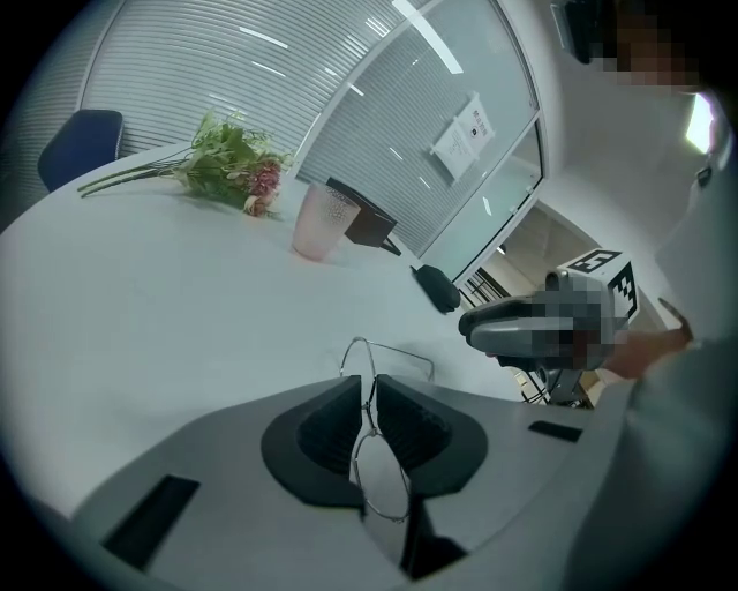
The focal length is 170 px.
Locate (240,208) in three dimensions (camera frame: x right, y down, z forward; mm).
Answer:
(-210, -139, 231)

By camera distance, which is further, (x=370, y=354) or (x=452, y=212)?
(x=452, y=212)

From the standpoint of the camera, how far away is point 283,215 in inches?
12.02

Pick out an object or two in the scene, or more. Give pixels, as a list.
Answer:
- glasses [371,406]

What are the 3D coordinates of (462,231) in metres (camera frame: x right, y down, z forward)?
(0.906, -0.593, 1.503)

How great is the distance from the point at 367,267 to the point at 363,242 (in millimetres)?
120

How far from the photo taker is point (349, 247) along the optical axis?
0.380 meters

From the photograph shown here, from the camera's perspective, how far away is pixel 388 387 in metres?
0.089

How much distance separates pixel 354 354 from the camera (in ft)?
0.551

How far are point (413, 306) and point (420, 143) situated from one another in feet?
3.012

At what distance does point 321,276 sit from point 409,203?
986mm

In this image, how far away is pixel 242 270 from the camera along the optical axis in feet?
0.513

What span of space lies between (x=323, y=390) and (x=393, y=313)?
0.207 meters

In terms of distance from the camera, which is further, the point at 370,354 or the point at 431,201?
the point at 431,201

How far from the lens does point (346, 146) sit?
2.069 feet

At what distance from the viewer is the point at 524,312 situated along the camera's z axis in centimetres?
15.9

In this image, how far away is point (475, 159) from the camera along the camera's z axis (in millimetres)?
882

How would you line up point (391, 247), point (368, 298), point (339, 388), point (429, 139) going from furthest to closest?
point (429, 139), point (391, 247), point (368, 298), point (339, 388)
